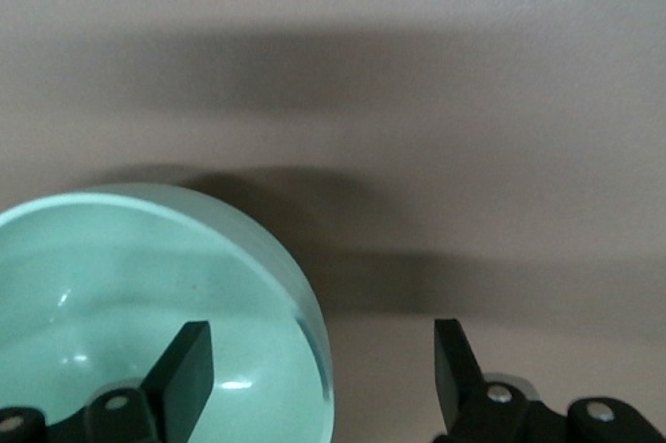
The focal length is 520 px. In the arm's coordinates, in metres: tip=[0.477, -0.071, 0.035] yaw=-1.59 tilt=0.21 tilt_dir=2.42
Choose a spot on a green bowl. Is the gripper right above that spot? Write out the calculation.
Green bowl: pixel (66, 295)
Spot straight below the gripper: (323, 337)
Error right in the picture ~ -0.111 m
Error up in the picture ~ -0.010 m (as if seen from straight overhead; perspective puts the point's pixel above the landing spot)
Picture right, in the arm's axes = (cos(yaw), sin(yaw)) = (cos(-1.59), sin(-1.59)) = (-0.019, -1.000)
Picture up, in the arm's axes = (-sin(yaw), cos(yaw)) = (1.000, -0.019)
Move = error right * picture right + error up * picture up = -0.111 * (-0.019, -1.000) + (-0.010) * (1.000, -0.019) = (-0.008, 0.111) m
Goal = tip + move = (0.477, -0.071) + (-0.008, 0.111) = (0.469, 0.040) m
Length of the move = sqrt((-0.008)**2 + 0.111**2) = 0.111 m
Lined up (within 0.02 m)? 0.111 >= 0.02, so no
